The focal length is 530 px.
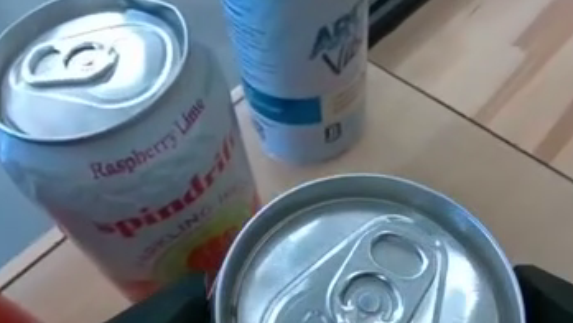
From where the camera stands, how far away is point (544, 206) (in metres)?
0.235

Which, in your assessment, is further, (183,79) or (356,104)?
(356,104)

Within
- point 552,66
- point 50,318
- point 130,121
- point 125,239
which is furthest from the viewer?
point 552,66

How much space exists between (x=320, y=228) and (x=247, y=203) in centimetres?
7.9

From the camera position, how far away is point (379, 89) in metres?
0.286

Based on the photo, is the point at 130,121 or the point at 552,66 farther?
the point at 552,66

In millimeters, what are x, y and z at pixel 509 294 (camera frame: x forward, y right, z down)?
(92, 40, 24)

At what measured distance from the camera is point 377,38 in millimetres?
373

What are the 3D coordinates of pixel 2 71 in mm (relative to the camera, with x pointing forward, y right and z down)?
(141, -72, -23)

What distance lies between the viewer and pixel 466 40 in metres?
0.367

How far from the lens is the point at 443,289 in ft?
0.305

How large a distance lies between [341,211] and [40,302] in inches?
7.18

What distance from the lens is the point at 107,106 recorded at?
128 millimetres

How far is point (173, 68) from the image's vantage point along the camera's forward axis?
135 millimetres

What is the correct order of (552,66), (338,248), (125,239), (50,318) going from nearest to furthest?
(338,248) < (125,239) < (50,318) < (552,66)

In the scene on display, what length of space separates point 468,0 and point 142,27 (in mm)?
310

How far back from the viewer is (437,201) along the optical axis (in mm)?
102

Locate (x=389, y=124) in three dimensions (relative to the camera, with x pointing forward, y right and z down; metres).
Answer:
(0.272, 0.053, -0.018)

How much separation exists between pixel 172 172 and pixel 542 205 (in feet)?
0.577

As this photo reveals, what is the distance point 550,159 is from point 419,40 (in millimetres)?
123

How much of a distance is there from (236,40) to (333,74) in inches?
1.59

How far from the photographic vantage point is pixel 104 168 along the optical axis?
129 millimetres

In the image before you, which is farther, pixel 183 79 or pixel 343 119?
pixel 343 119
